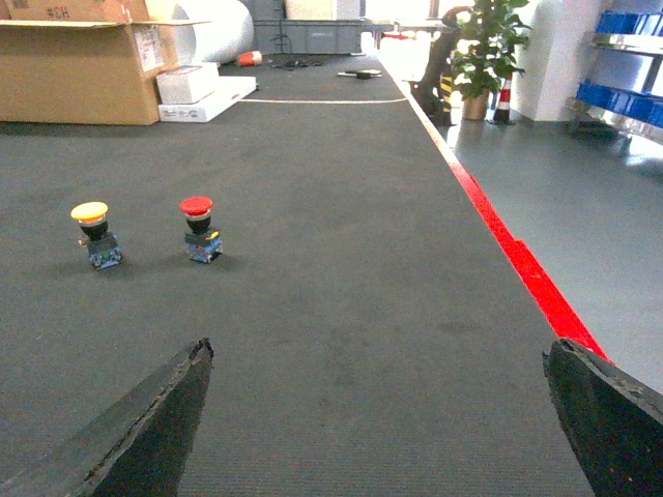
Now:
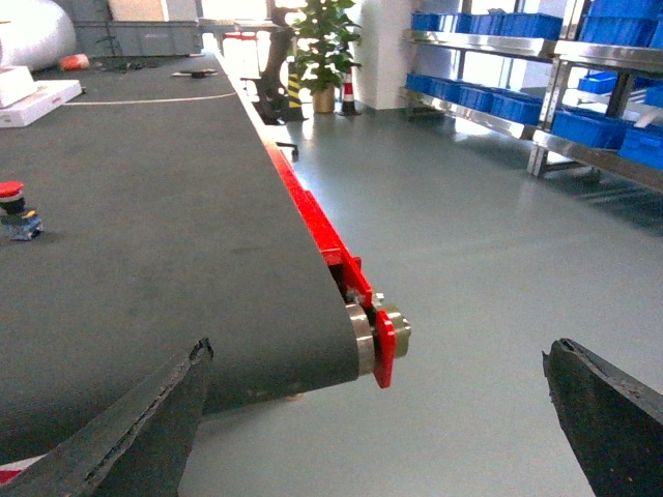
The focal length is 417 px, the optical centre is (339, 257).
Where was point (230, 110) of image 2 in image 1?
[403, 118]
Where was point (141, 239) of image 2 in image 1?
[325, 283]
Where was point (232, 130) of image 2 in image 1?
[409, 145]
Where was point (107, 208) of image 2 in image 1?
[285, 231]
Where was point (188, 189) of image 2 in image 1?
[370, 218]
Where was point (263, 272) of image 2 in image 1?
[489, 371]
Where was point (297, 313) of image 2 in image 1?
[559, 466]
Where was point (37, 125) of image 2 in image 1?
[217, 121]
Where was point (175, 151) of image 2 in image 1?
[350, 165]
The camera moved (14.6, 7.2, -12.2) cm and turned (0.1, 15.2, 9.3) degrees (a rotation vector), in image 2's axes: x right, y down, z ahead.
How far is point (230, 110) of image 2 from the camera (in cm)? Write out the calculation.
Same point in image 1: (403, 118)
Lens distortion: small
Without the rotation = (403, 118) rotated by (-0.1, -15.2, -9.3) degrees = (269, 119)
Disparity in x = 269 - 230 = 39 px
Pixels from centre = 269 - 339 = -70 px
Depth = (focal length · move right - pixels from centre · move ahead) / disparity = (417 · 14.6 - (-70) · (-12.2)) / 39 = (6088.2 - 854) / 39 = 5234.2 / 39 = 134.2 cm
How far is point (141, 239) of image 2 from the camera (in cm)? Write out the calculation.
Same point in image 1: (325, 283)
Lens distortion: small
Without the rotation = (325, 283) rotated by (-0.1, -15.2, -9.3) degrees = (216, 296)
Disparity in x = 216 - 141 = 75 px
Pixels from centre = 216 - 339 = -123 px
Depth = (focal length · move right - pixels from centre · move ahead) / disparity = (417 · 14.6 - (-123) · (-12.2)) / 75 = (6088.2 - 1500.6) / 75 = 4587.6 / 75 = 61.2 cm
